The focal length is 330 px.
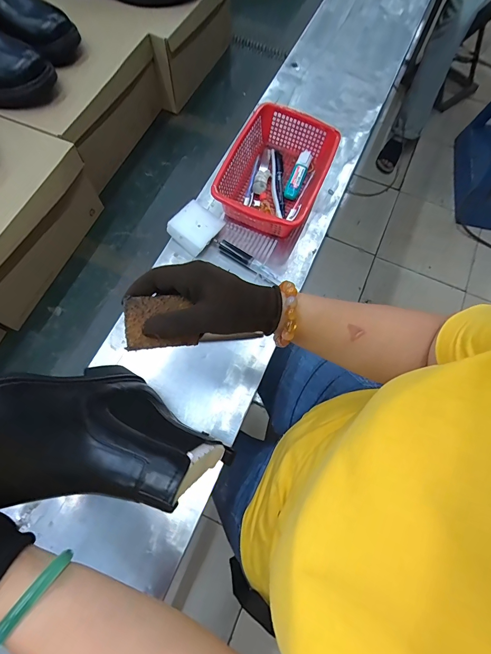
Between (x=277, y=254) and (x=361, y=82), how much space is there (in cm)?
49.3

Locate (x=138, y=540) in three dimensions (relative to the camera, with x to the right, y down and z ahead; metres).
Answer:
(-0.130, 0.261, 0.405)

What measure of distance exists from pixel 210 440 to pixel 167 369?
0.14 metres

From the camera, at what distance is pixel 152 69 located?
0.59m

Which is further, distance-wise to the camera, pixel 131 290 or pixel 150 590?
pixel 150 590

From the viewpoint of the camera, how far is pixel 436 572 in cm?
16.7

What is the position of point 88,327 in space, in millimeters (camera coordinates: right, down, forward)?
(-242, 1, 511)

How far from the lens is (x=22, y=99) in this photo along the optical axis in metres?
0.48

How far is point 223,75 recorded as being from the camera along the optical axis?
2.296 ft

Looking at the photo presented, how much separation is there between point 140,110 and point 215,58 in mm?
198

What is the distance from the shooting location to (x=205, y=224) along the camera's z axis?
0.52 m

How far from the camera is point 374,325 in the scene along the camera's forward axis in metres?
0.33

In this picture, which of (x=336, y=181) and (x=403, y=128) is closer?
(x=336, y=181)

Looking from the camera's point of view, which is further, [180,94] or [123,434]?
[180,94]

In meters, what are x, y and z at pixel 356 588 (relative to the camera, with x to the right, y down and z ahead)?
(0.059, 0.140, 0.177)

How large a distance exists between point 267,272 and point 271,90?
0.42 metres

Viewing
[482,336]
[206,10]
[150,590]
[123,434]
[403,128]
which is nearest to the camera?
[482,336]

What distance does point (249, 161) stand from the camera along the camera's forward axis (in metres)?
0.58

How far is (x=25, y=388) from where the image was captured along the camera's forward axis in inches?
11.02

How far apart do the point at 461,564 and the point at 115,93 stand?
0.69 metres

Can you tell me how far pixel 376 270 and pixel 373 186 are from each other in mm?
462

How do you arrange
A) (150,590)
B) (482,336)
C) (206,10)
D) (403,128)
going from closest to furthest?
(482,336) → (150,590) → (206,10) → (403,128)

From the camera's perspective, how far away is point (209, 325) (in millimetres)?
301
